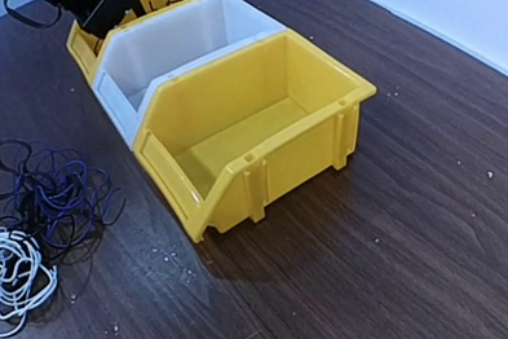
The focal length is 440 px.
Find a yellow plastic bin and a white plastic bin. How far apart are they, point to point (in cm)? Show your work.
Yellow plastic bin: at (246, 127), depth ~ 42.8 cm
White plastic bin: at (154, 51), depth ~ 45.8 cm
Gap in the image plane ~ 13.9 cm
Depth gap = 45.8 - 42.8 = 3.0 cm
Straight-line distance = sqrt(gap in the image plane**2 + depth gap**2) = sqrt(13.9**2 + 3.0**2) = 14.2 cm
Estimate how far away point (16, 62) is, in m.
0.54
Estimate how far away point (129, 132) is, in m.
0.38
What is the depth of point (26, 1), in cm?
69.1
